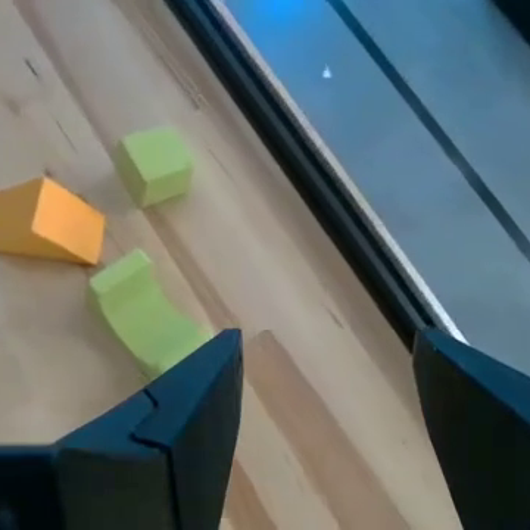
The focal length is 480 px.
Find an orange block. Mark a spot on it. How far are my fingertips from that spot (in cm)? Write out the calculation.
Where the fingertips would meet: at (334, 347), depth: about 10.9 cm
Orange block: at (39, 221), depth: about 21.8 cm
Ahead = object depth - fingertip depth = 21.8 - 10.9 = 10.9 cm
Right of the fingertips: about -12.5 cm
Down from the fingertips: about -3.9 cm
Distance = sqrt(ahead^2 + right^2 + down^2) = sqrt(10.9^2 + (-12.5)^2 + (-3.9)^2) = 17.0 cm
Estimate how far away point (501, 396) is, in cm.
7.1
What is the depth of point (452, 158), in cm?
180.5
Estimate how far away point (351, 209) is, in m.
0.302
